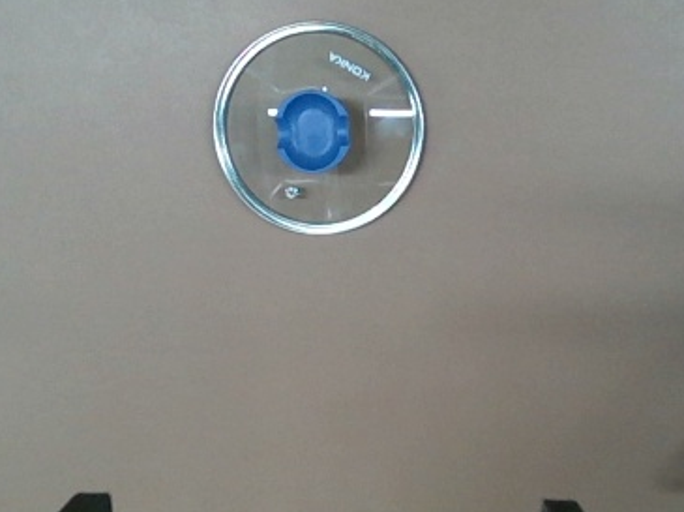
Edge to edge, how wide is the lid at <319, 122>? In millimeters, please. Just the number.

172

how far away is the lid at <319, 122> from the camera in this shot
In millimeters, please. Just the number.

543

